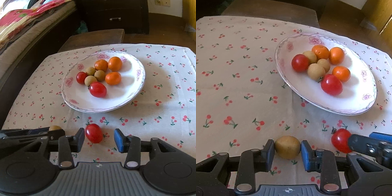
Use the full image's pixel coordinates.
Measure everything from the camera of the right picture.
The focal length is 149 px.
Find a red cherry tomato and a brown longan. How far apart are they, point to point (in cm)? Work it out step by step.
Red cherry tomato: at (340, 140), depth ≈ 17.7 cm
Brown longan: at (287, 147), depth ≈ 14.6 cm
Difference across the image ≈ 6.6 cm
Depth difference = 17.7 - 14.6 = 3.1 cm
Straight-line distance = √(difference across the image² + depth difference²) = √(6.6² + 3.1²) = 7.3 cm
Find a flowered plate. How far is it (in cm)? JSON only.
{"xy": [364, 102], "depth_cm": 21.6}
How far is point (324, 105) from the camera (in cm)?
21.4
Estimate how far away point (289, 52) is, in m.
0.240
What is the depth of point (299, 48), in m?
0.255
